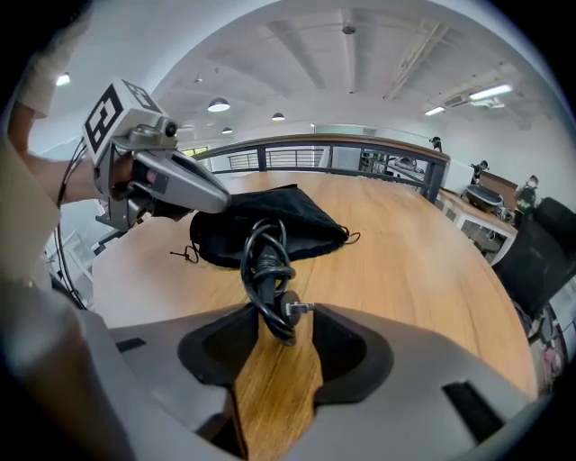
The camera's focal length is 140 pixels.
Q1. State how much farther from the camera the spot at <268, 124> is than the spot at <370, 176>. Answer in millimetres.
A1. 4347

Q2. State how much farther from the camera the spot at <308, 281> is than the spot at <334, 299>. Answer in millimetres.
A2. 22

Q3. State how much farther from the camera the spot at <314, 244> is than the spot at <403, 316>. Answer in millimetres.
A3. 86

